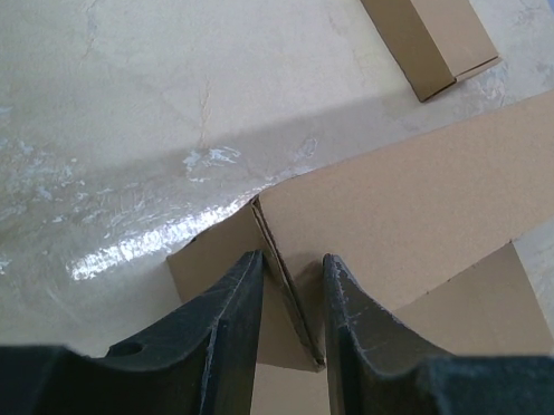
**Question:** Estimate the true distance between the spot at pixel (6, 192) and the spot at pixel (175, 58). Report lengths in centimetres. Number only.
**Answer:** 15.2

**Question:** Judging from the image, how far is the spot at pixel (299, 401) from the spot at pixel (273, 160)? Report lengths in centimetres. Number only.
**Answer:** 18.5

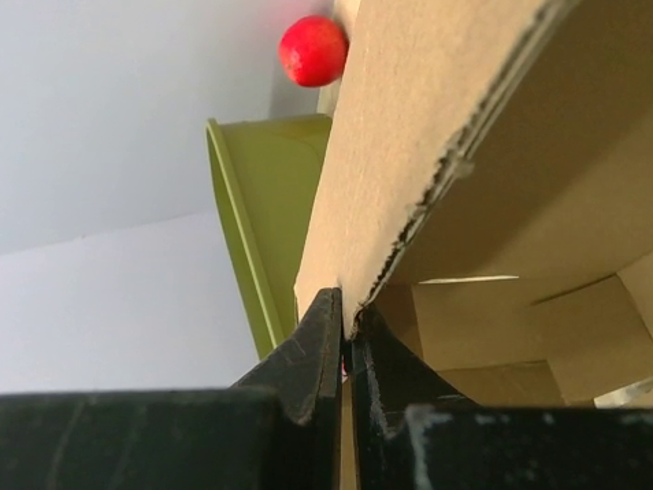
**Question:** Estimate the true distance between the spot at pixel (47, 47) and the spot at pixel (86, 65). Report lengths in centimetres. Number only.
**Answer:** 4.4

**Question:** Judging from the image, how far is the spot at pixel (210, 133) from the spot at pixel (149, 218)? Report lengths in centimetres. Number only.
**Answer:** 35.3

